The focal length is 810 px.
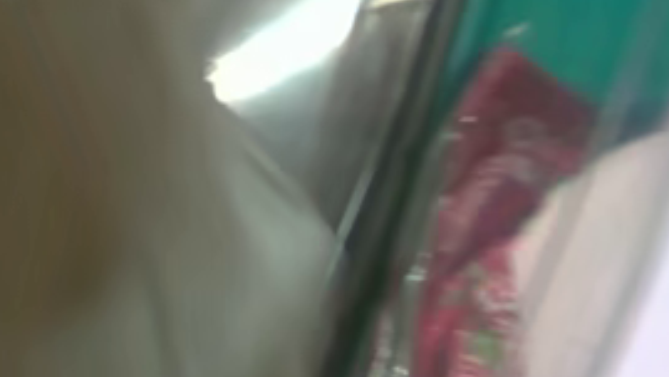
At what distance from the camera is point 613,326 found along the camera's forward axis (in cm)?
26.8

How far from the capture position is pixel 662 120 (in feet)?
0.831

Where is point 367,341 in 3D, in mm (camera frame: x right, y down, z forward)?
(9, 45, 252)

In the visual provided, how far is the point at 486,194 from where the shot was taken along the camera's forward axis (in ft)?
0.817

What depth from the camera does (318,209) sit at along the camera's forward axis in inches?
9.34

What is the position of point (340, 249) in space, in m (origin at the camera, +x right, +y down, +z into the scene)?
(0.001, 0.018, 0.242)

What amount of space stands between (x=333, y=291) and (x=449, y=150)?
53 millimetres

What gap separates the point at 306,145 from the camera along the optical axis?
0.232 m

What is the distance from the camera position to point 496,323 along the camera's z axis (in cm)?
25.6

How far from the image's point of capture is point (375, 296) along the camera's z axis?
0.249m

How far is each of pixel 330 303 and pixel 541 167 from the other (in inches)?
2.86

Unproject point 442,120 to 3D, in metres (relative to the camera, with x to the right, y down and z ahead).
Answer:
(0.030, -0.020, 0.243)

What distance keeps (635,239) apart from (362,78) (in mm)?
96

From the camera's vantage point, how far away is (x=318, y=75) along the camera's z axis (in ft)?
0.752

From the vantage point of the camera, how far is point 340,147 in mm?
234
